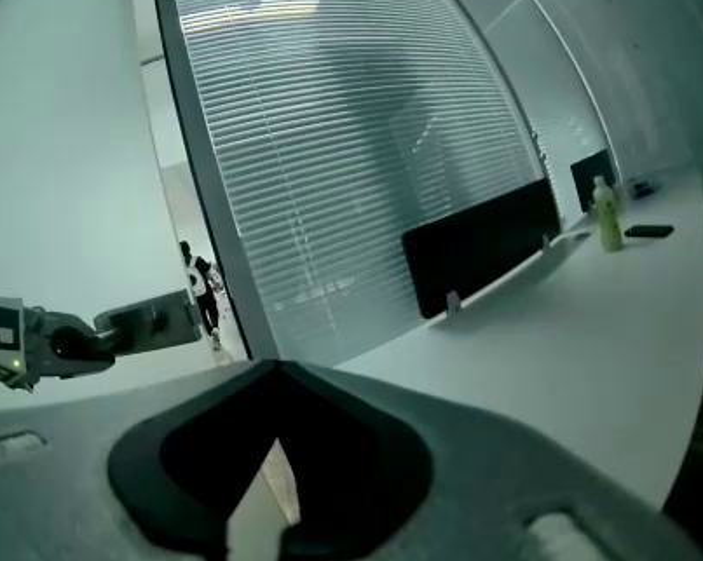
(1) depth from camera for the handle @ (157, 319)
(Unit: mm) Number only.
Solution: 271
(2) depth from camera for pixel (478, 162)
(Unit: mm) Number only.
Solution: 811
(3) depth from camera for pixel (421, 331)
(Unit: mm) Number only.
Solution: 680
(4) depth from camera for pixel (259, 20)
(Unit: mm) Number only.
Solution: 484
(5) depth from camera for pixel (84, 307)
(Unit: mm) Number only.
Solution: 392
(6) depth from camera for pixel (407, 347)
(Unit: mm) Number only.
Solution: 626
